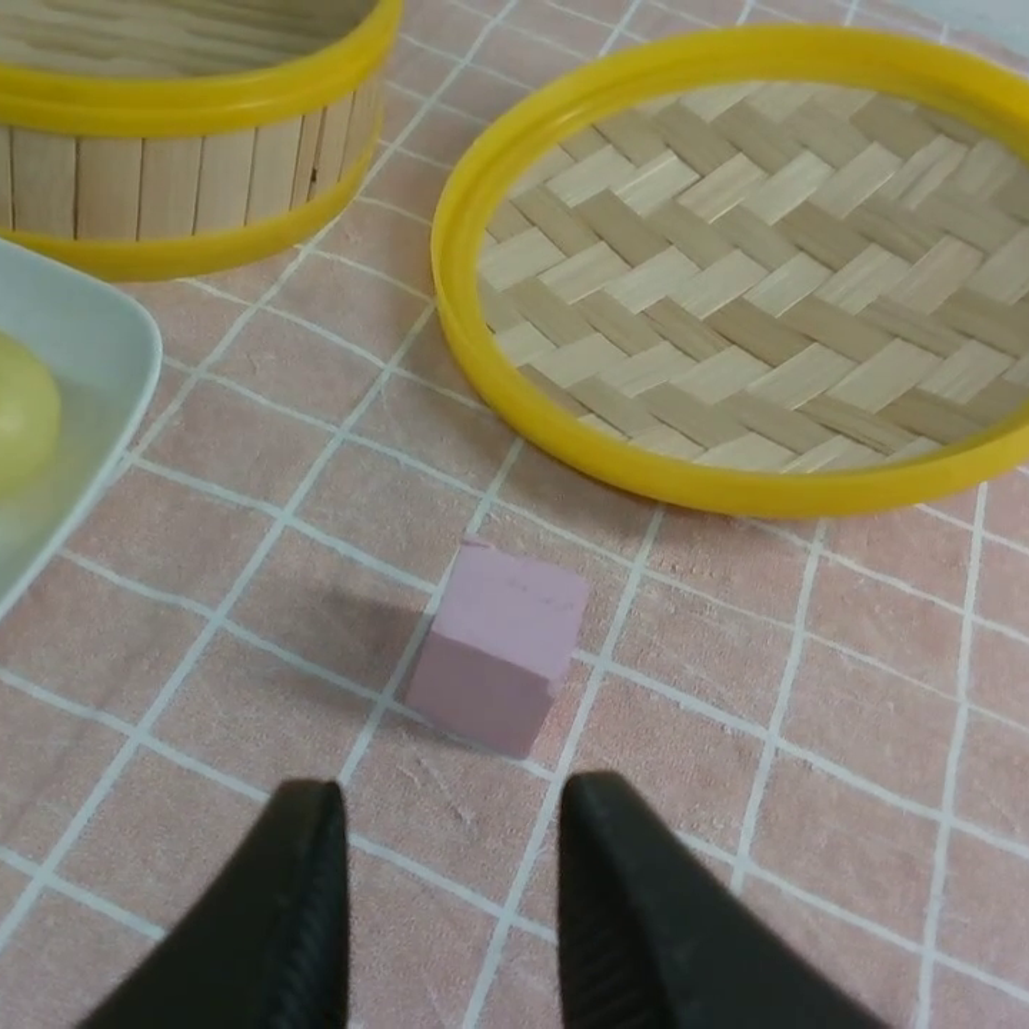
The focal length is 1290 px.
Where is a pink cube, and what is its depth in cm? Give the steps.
Location: (500, 640)
Endpoints: (464, 737), (532, 561)
Size in the image = √((532 − 464)² + (737 − 561)²) = 189 px
Actual size ≈ 4.7 cm
Distance from the camera = focal length × actual size ÷ size in the image = 1290 × 4.7 ÷ 189 = 32.1 cm
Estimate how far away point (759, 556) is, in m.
0.39
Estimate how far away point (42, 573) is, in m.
0.34
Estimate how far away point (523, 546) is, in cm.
37.5
